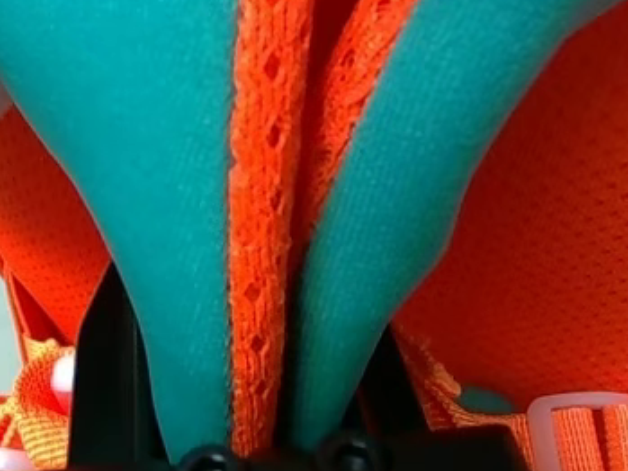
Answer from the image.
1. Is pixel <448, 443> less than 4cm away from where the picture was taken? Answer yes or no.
no
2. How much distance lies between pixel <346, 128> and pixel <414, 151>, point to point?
0.6cm
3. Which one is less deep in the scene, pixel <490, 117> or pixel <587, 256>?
pixel <490, 117>
